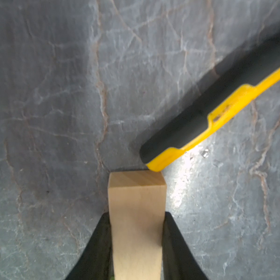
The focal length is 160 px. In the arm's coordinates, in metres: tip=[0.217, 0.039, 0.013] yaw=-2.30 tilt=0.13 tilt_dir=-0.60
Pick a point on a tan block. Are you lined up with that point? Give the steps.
Tan block: at (136, 194)
Going straight down, the gripper lands at: (139, 224)
Offset right in the image ≈ -0.001 m
Offset up in the image ≈ 0.027 m
Image right, in the arm's axes = (cos(yaw), sin(yaw)) = (cos(-2.30), sin(-2.30)) = (-0.666, -0.746)
Image up, in the arm's axes = (-sin(yaw), cos(yaw)) = (0.746, -0.666)
Move = offset right × image right + offset up × image up = -0.001 × (-0.666, -0.746) + 0.027 × (0.746, -0.666) = (0.021, -0.017) m
New position = tip + move = (0.217, 0.039) + (0.021, -0.017) = (0.238, 0.022) m
Length of the move = √(0.021² + (-0.017)²) = 0.027 m
Lined up (within 0.02 m)? 0.027 ≥ 0.02, so no
